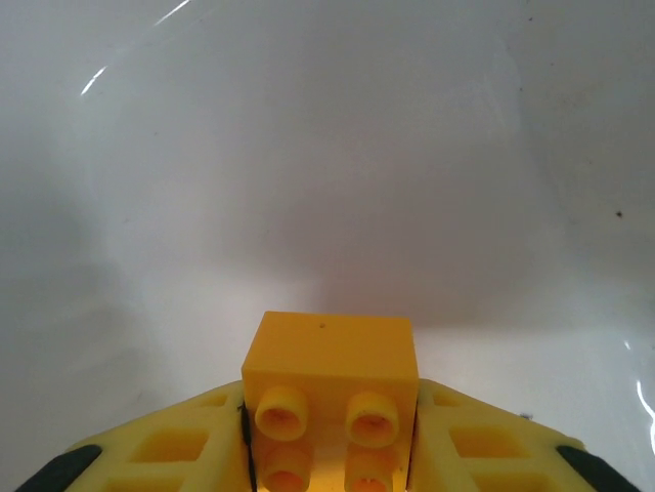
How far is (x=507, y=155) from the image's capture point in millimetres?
98

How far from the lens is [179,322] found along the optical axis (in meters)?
0.130

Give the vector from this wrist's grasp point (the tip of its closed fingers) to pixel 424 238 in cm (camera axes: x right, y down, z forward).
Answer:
(2.5, -3.9, 1.4)

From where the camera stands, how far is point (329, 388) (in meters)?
0.074

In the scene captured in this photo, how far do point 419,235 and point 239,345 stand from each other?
6.5cm

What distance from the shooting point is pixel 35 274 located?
0.109 m

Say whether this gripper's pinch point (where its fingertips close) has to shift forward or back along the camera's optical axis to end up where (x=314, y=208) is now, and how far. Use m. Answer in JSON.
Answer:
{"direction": "forward", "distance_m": 0.020}

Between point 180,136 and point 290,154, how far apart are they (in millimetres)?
35

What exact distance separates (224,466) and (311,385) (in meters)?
0.019

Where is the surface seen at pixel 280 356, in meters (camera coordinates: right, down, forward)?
(-0.009, 0.020, 0.077)

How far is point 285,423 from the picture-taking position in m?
0.075

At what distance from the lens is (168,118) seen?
4.67 inches

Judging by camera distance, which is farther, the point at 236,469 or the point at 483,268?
the point at 483,268

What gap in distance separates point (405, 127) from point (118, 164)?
3.42 inches

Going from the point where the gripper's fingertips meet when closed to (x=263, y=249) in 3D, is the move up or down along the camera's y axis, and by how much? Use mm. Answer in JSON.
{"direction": "up", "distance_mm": 36}

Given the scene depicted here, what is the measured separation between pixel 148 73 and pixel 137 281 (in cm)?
6.3

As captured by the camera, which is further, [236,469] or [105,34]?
[105,34]

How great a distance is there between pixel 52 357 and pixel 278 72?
0.323 ft

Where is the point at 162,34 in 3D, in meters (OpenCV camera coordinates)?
(-0.045, -0.058, 0.107)

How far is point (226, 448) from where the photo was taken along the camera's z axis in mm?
65

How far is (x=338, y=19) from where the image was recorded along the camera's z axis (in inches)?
4.05

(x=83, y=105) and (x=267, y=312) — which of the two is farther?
(x=83, y=105)

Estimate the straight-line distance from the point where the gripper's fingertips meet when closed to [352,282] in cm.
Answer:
3.4

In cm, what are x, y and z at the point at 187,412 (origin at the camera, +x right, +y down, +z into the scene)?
(-2.6, 3.0, 7.4)

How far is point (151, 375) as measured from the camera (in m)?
0.131
